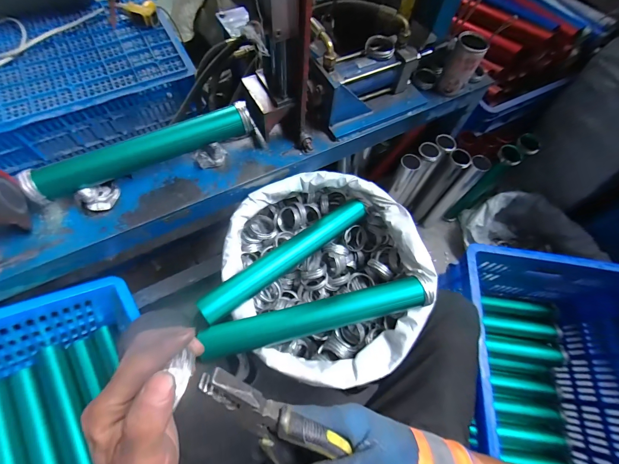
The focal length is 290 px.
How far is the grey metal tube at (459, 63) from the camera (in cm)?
65.3
